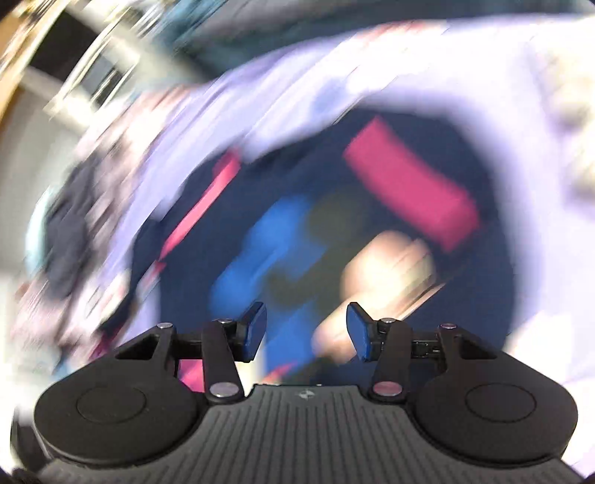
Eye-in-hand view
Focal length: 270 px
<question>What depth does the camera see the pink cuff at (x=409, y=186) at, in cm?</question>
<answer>Roughly 25.3 centimetres from the viewpoint.</answer>
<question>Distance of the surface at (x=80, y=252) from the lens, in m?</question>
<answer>Around 0.441 metres.</answer>
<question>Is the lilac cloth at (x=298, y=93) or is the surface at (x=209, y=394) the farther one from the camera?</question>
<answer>The lilac cloth at (x=298, y=93) lies farther out.</answer>
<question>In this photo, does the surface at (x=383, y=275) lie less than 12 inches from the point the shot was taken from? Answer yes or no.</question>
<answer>yes</answer>
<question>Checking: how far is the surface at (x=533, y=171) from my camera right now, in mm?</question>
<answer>Roughly 193 millimetres from the viewpoint.</answer>
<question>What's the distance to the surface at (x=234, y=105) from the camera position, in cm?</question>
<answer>46.9 centimetres from the camera.</answer>
